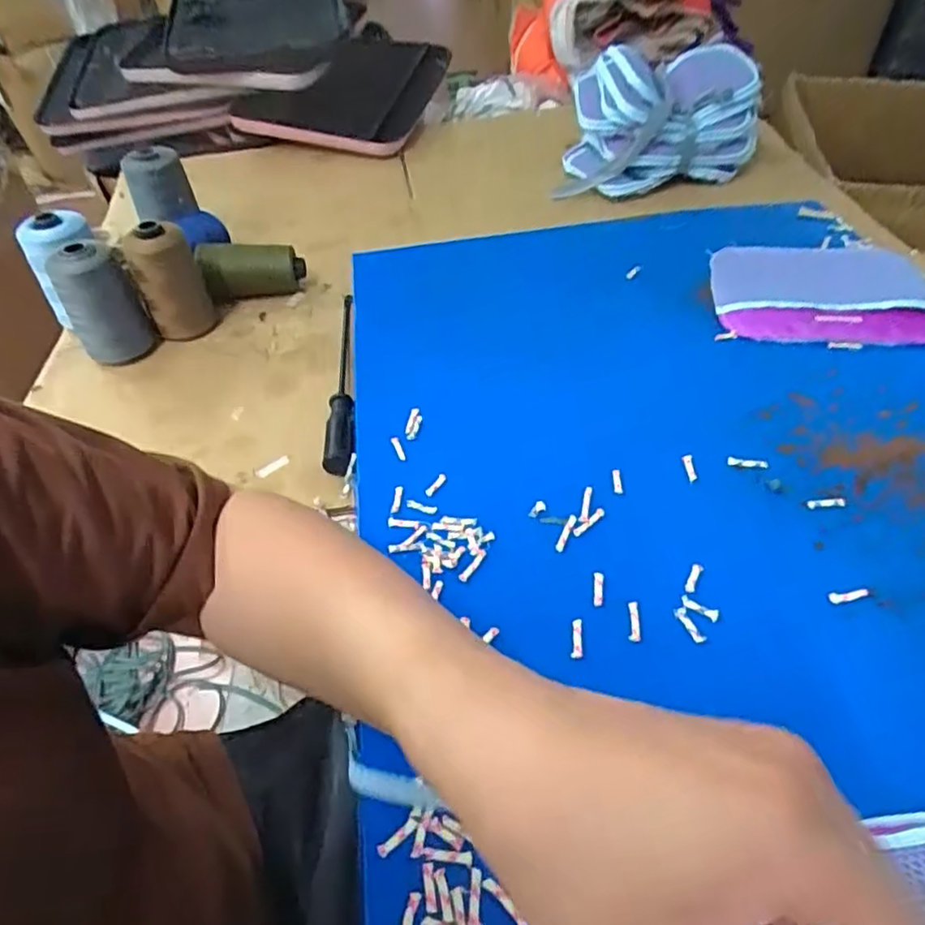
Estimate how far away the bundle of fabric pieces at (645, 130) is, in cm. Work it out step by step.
Edge pixels: (576, 120), (758, 120)
True size ≈ 23.0 cm
Apparent size = 758 - 576 = 182 px
Focal length ≈ 650 px
Distance = focal length · true size / apparent size = 650 · 23.0 / 182 = 82.1 cm
